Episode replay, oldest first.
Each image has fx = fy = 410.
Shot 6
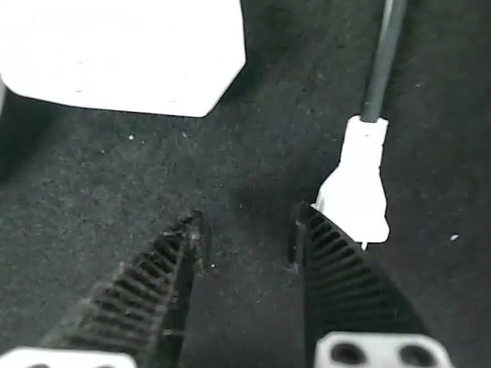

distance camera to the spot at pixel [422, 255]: 14 centimetres
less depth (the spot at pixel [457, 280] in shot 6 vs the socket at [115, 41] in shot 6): The socket at [115, 41] in shot 6
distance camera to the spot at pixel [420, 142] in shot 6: 13 centimetres
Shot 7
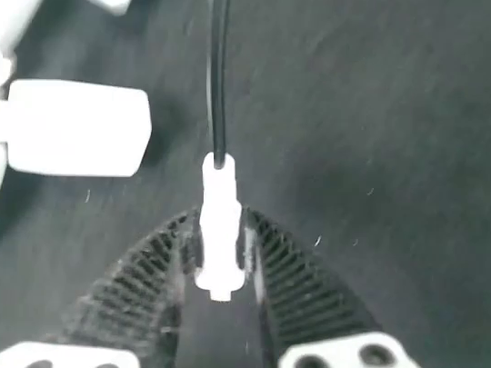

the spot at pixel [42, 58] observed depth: 17 centimetres
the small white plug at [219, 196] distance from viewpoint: 13 centimetres
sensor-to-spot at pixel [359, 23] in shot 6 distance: 11 centimetres
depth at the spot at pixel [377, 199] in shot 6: 12 centimetres
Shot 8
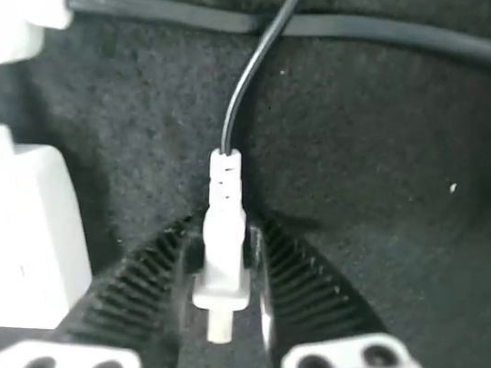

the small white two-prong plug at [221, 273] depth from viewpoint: 11 centimetres
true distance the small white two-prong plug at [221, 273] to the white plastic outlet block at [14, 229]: 5 centimetres
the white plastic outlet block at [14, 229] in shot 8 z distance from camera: 10 centimetres
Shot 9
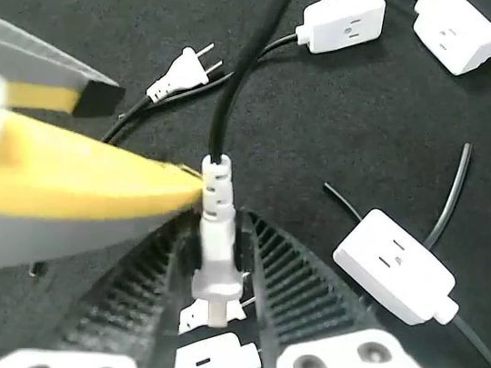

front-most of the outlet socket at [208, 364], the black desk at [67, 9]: The outlet socket
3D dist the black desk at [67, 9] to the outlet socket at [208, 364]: 28 centimetres
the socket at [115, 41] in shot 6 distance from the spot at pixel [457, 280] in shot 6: 14 centimetres
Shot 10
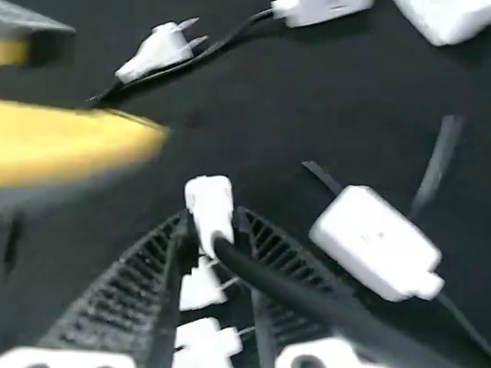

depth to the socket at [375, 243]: 18 centimetres
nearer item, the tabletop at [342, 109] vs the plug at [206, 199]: The plug
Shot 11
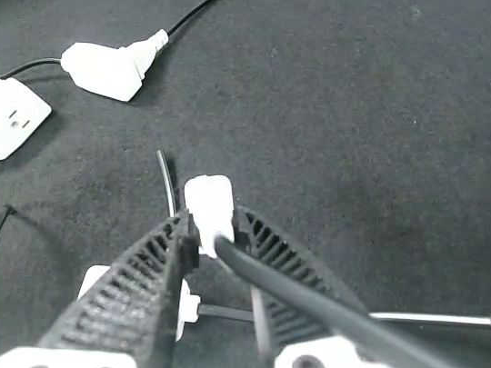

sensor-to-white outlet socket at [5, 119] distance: 26 centimetres
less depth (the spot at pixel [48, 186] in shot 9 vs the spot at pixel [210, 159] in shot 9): The spot at pixel [48, 186] in shot 9
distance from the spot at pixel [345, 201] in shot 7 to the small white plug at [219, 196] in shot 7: 10 centimetres
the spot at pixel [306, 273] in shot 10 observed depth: 11 centimetres
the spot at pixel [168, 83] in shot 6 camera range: 9 centimetres
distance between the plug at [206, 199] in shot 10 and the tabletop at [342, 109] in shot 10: 15 centimetres
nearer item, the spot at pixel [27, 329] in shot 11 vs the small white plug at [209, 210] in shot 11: The small white plug at [209, 210] in shot 11
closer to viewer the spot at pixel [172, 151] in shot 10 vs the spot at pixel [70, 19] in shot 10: The spot at pixel [172, 151] in shot 10
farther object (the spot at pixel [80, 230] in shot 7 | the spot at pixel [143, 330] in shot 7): The spot at pixel [80, 230] in shot 7
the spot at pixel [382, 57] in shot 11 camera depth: 26 centimetres
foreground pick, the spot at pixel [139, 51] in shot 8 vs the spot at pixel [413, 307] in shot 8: The spot at pixel [139, 51] in shot 8
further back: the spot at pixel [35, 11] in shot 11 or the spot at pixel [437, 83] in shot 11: The spot at pixel [35, 11] in shot 11
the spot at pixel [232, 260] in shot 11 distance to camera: 11 centimetres
